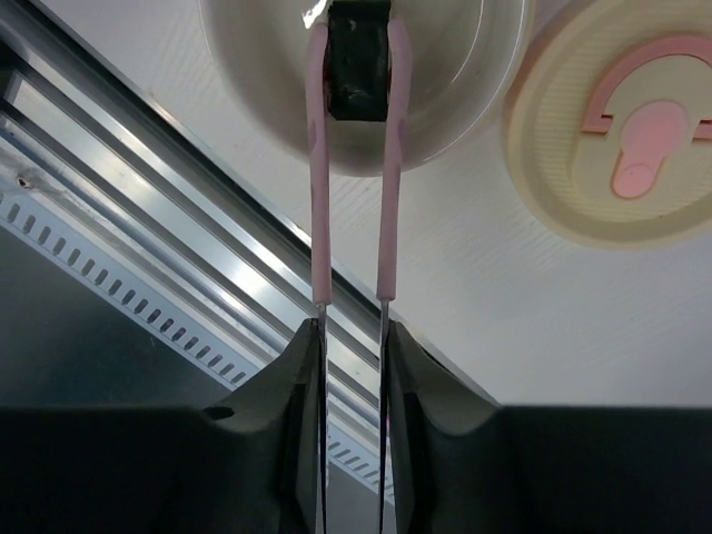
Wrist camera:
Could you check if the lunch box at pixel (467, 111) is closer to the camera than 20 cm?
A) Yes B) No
A

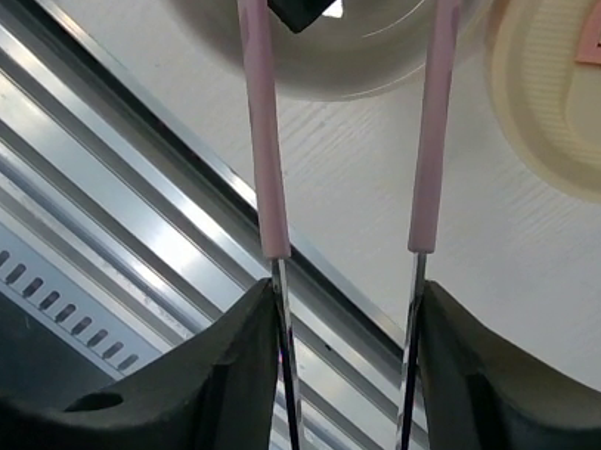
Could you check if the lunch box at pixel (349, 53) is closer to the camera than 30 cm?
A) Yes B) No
A

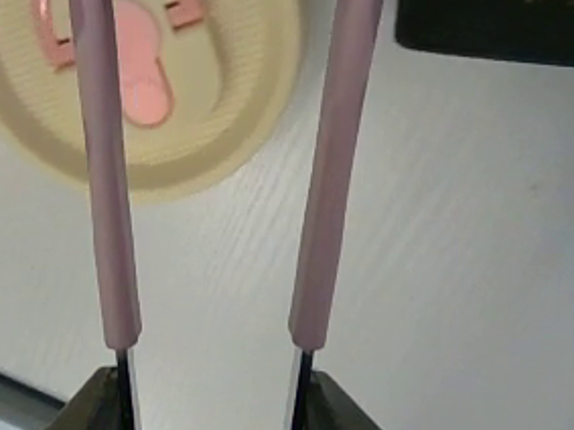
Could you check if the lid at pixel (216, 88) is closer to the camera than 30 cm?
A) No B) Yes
B

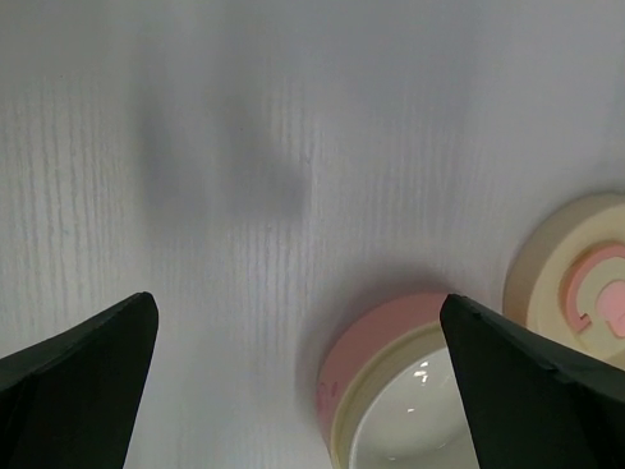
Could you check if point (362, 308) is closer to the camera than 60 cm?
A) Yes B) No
A

